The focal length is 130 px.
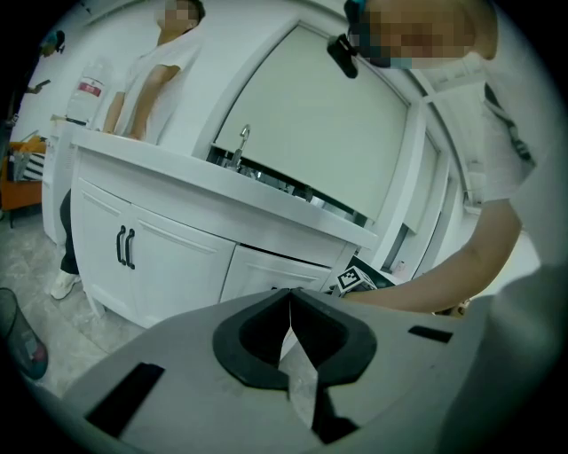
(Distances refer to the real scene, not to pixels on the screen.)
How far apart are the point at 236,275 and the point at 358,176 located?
1162 mm

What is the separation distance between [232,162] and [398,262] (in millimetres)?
2133

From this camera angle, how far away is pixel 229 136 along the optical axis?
0.751 m

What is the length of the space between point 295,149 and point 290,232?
30.26 inches

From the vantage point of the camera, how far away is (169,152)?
0.605ft

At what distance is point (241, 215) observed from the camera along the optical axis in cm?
28.8

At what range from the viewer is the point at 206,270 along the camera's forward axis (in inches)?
11.78

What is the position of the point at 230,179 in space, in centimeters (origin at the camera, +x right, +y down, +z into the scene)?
(-10.4, -8.4, 22.9)

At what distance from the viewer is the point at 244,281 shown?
1.090 feet

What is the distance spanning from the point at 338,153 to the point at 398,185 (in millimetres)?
717

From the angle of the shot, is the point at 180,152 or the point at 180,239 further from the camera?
the point at 180,152

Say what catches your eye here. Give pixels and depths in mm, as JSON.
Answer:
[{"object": "sink cabinet", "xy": [169, 267], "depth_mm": 271}]

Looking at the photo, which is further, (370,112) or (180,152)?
(370,112)

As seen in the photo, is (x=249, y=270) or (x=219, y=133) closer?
(x=249, y=270)

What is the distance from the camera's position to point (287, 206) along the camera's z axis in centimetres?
26.7

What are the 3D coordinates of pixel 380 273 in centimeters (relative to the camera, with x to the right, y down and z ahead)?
(34.5, 18.1, 42.1)

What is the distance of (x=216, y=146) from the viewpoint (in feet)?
2.496

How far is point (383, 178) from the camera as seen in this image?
1097 millimetres
